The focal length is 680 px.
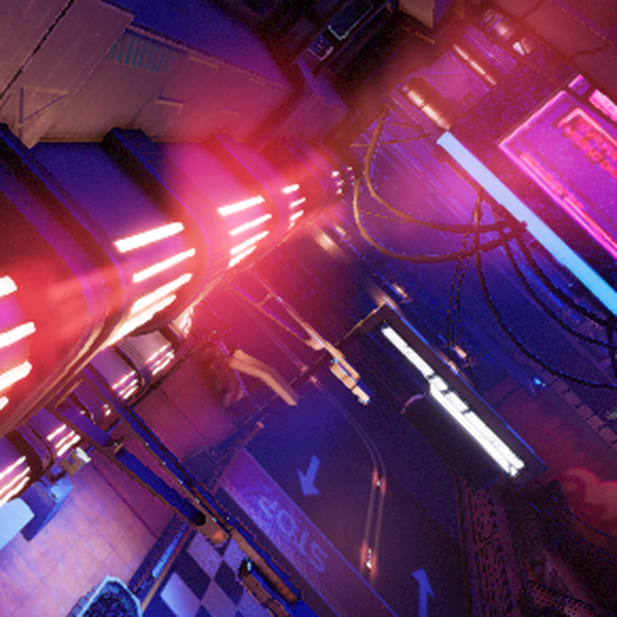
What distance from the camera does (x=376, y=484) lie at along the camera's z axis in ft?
96.9

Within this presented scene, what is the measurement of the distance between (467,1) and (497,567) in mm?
28549

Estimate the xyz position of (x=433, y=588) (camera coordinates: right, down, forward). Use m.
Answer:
(4.21, 10.09, 26.96)

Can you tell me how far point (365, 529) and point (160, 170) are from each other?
2419 cm

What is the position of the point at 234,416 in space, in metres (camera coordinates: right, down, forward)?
(-2.69, 3.64, 23.44)

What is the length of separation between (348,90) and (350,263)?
29.8 meters

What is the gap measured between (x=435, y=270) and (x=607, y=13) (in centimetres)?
3333

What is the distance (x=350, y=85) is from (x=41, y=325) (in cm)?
1029

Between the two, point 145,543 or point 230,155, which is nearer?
point 230,155

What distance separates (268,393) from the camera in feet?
90.0

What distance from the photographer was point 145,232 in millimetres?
3006

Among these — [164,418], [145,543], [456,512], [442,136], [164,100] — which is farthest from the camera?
[456,512]

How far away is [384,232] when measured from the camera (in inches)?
1552

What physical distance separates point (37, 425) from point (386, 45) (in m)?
7.54

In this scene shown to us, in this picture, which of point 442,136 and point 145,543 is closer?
point 145,543

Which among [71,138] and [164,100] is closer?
[71,138]

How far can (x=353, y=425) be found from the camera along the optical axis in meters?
32.2

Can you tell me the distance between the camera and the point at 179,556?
1677cm

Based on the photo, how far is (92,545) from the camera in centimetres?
1442

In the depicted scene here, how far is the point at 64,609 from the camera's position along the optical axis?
12.8 metres

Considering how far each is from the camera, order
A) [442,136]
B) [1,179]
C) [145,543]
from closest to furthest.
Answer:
[1,179] → [145,543] → [442,136]

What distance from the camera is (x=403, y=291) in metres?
41.4

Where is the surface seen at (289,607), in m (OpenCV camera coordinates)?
(-0.19, 2.11, 5.05)
